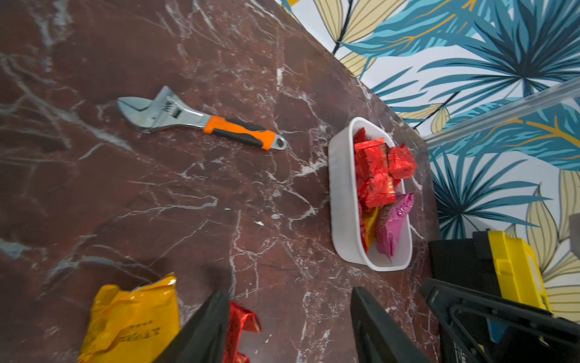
> Estimate the distance from the camera to pixel column 435, row 350.
0.468 meters
> Which one is more in the foreground, pixel column 255, row 225 or pixel column 65, row 325?
Pixel column 65, row 325
> I'm trying to figure out if pixel column 269, row 204 or pixel column 392, row 159 is closer to the camera. Which?
Pixel column 269, row 204
> quick q: pixel column 327, row 116 under 0.6 meters from the cam?
Yes
> Distance from camera to pixel column 521, row 46: does it exceed 0.34 meters?
Yes
> How far does pixel column 392, row 159 sit from pixel column 521, row 46?
0.471 meters
> Taking depth into account, what's the distance between pixel column 65, row 325 and pixel column 435, row 350?
0.653 meters
